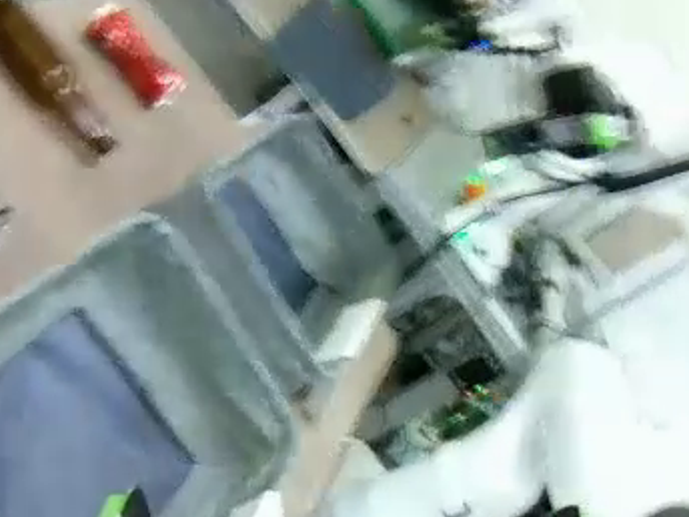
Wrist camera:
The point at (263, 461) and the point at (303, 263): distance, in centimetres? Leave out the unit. 35.6
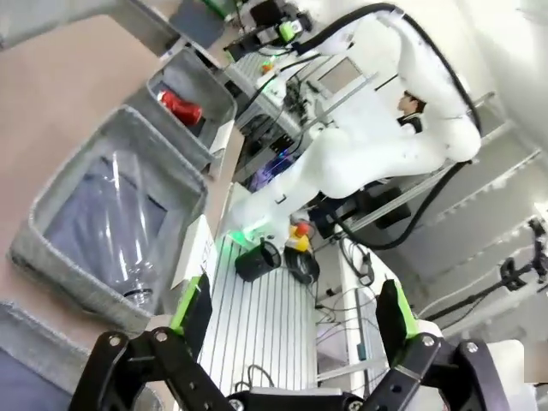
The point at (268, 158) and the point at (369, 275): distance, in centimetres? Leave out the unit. 120.6
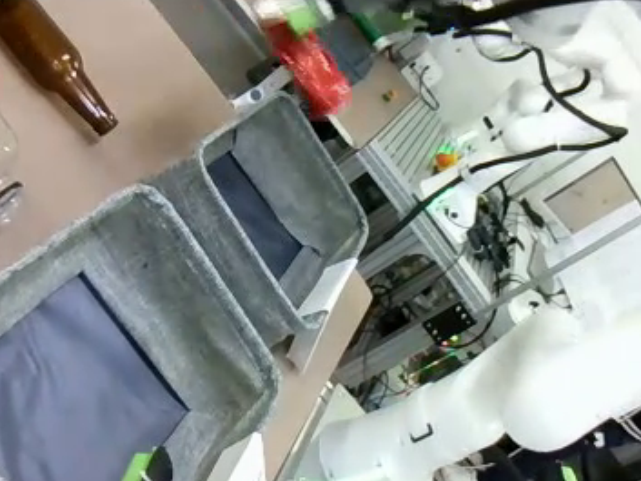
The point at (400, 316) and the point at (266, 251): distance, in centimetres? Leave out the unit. 143.2
